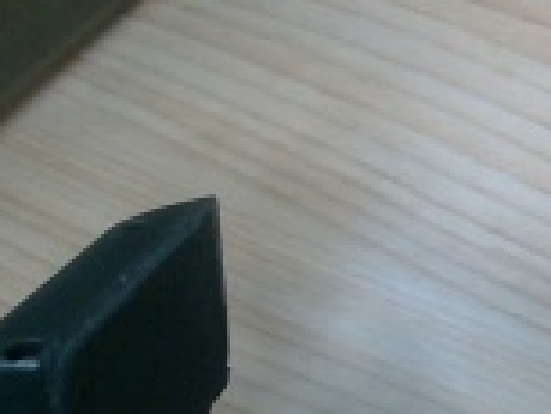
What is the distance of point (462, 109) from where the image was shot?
15.0cm

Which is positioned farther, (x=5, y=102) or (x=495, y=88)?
(x=5, y=102)

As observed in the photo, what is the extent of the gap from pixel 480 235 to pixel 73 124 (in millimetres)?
84

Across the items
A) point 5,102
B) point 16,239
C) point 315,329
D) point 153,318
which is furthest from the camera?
point 5,102

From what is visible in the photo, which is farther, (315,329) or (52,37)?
(52,37)

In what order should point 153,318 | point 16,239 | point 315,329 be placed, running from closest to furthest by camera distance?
point 153,318 → point 315,329 → point 16,239

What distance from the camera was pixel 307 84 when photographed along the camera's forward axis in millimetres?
162

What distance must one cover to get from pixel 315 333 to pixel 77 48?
88 millimetres

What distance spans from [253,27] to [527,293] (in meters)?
0.086

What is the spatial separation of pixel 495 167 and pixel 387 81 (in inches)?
1.22

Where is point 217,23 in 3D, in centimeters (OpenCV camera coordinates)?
(-1.1, -4.0, 17.7)

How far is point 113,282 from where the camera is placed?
0.076 m

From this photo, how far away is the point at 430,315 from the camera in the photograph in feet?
0.415

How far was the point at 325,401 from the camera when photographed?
0.122 m

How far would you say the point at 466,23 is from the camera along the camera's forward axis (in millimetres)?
164

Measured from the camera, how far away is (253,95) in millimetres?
163

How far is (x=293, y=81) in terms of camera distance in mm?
163

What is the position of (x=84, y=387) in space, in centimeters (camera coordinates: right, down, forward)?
(-1.5, 1.5, 6.9)

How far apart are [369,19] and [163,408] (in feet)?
0.366

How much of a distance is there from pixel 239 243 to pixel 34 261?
3.5cm

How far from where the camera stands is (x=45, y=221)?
0.502 feet

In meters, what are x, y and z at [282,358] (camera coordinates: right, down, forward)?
(0.002, 0.024, 0.128)

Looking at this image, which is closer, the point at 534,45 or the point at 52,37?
the point at 534,45
